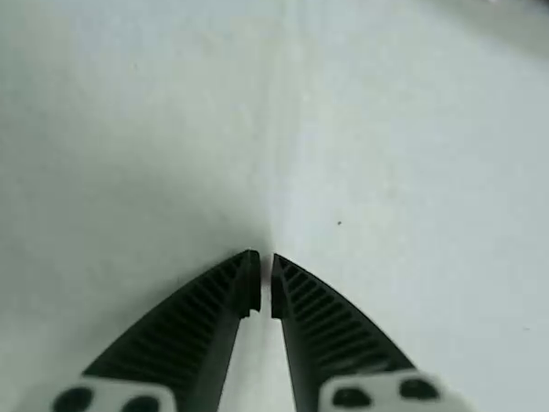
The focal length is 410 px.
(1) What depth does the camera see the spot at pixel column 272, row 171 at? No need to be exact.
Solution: 0.12 m.
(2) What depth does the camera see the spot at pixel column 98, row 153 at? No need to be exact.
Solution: 0.11 m.
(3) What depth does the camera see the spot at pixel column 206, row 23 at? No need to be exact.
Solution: 0.11 m.
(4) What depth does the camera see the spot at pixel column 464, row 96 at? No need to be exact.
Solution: 0.13 m.
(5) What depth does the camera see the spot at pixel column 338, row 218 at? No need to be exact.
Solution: 0.13 m.
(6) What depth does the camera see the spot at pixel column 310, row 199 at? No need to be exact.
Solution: 0.13 m.
